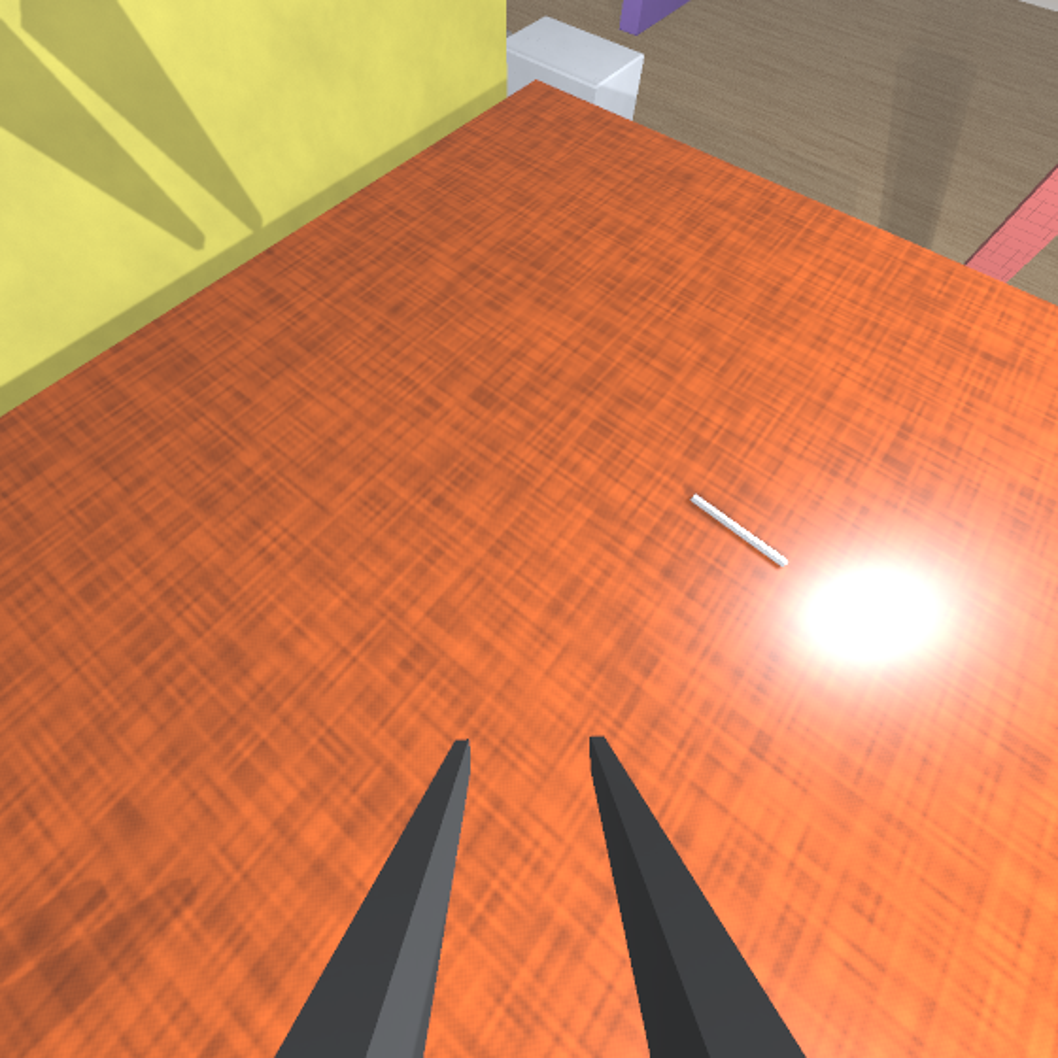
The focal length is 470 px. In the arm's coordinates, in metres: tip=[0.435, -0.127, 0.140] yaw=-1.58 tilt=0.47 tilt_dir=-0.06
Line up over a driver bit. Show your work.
Driver bit: pixel (739, 531)
Where the gripper would land: (523, 746)
Error right in the image: about 0.143 m
Error up in the image: about 0.123 m
Image right, in the arm's axes = (cos(yaw), sin(yaw)) = (cos(-1.58), sin(-1.58)) = (-0.009, -1.000)
Image up, in the arm's axes = (-sin(yaw), cos(yaw)) = (1.000, -0.009)
Move = error right * image right + error up * image up = 0.143 * (-0.009, -1.000) + 0.123 * (1.000, -0.009) = (0.122, -0.144) m
Target = tip + move = (0.435, -0.127) + (0.122, -0.144) = (0.557, -0.271) m
Length of the move = sqrt(0.122^2 + (-0.144)^2) = 0.189 m
Already lined up (within 0.02 m)? 0.189 >= 0.02, so no
